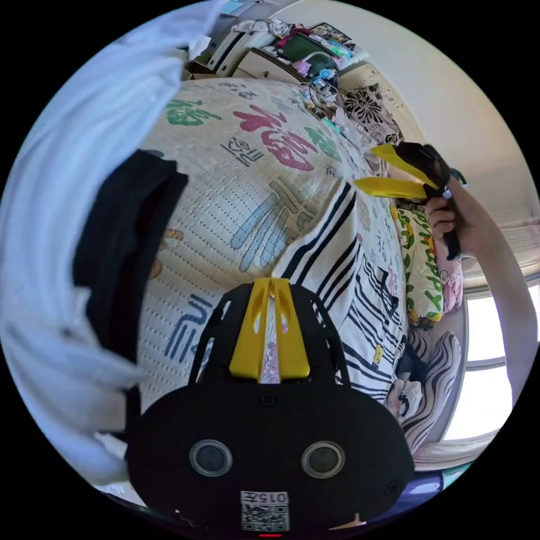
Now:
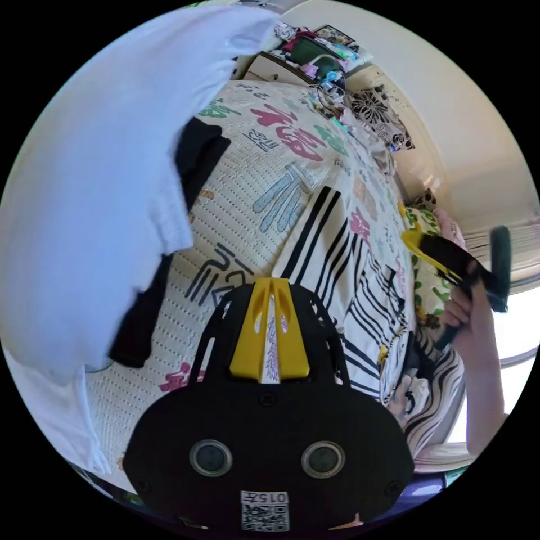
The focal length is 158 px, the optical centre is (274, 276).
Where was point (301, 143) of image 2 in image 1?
[289, 150]
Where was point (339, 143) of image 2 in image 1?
[331, 147]
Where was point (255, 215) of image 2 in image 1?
[234, 252]
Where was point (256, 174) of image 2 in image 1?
[235, 199]
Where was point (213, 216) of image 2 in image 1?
[184, 262]
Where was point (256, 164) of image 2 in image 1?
[234, 185]
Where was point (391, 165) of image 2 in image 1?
[384, 167]
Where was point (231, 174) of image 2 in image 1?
[204, 203]
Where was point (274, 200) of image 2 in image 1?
[256, 229]
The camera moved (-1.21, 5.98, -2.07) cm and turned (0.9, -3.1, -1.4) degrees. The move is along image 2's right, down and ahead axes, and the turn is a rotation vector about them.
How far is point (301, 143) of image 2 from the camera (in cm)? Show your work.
In image 1: (289, 150)
Lens distortion: too large to triangulate
Depth ≈ 32.3 cm
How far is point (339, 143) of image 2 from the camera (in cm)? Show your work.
In image 1: (331, 147)
Lens distortion: too large to triangulate
Depth ≈ 47.4 cm
